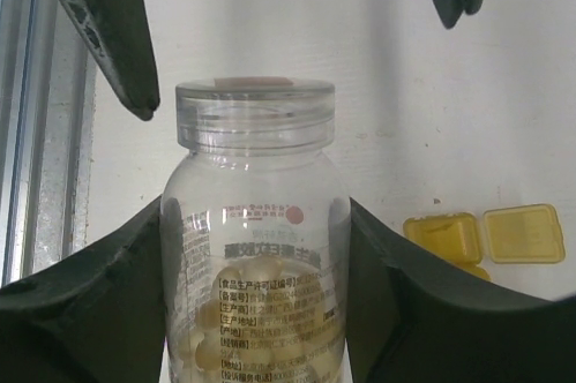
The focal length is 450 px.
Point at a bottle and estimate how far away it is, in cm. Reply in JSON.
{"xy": [255, 209], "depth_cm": 10.0}
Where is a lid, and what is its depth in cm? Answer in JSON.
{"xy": [234, 114], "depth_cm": 9.6}
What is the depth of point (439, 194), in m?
0.274
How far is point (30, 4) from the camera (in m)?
0.358
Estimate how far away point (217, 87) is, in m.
0.104
